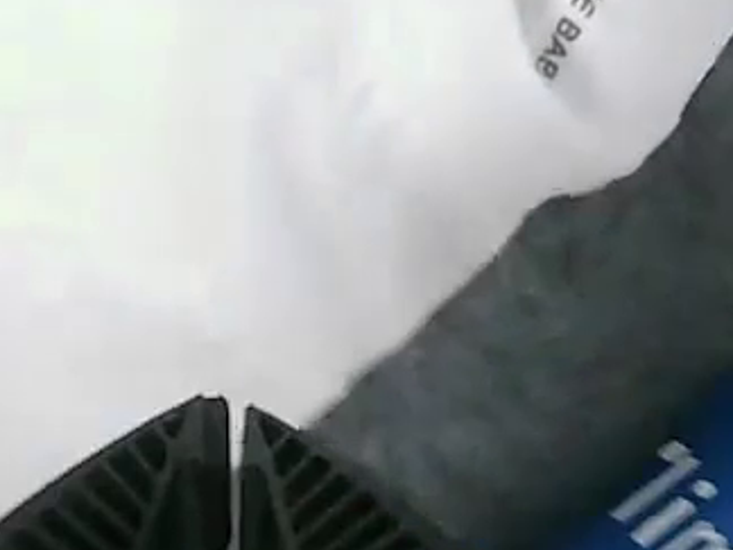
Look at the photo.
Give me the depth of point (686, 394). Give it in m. around 0.220 meters
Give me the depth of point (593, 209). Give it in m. around 0.203 meters
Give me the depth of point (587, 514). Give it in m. around 0.214 meters
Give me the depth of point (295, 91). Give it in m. around 0.186 meters
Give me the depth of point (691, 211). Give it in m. around 0.207 meters
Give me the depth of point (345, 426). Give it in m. around 0.209 meters
